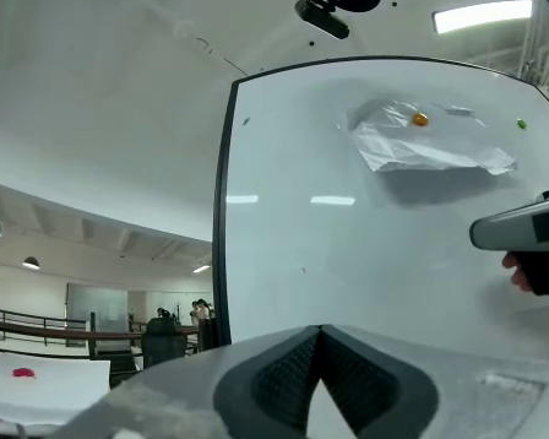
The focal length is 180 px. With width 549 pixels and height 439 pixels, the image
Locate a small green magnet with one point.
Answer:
[521,124]

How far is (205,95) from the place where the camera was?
6.927ft

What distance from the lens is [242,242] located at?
26.2 centimetres

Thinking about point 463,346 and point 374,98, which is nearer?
point 463,346

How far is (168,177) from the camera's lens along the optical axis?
252.8 centimetres

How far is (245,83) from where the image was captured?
1.386 feet

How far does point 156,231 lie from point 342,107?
273.9 centimetres

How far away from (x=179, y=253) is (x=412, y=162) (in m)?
4.173

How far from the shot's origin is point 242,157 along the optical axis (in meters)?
0.320

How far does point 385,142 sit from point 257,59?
2.421 m

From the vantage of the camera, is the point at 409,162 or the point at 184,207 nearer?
the point at 409,162

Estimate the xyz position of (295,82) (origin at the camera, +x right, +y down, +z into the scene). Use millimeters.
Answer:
(37, -314, 371)

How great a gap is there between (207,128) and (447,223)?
292.0 cm

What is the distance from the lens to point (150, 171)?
90.99 inches

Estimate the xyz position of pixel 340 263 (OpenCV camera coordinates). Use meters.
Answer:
(0.080, 0.054, 0.215)

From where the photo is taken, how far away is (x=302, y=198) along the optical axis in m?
0.261

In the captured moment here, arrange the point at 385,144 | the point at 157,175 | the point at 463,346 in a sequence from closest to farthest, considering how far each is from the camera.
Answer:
the point at 463,346
the point at 385,144
the point at 157,175

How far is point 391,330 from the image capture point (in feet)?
0.546
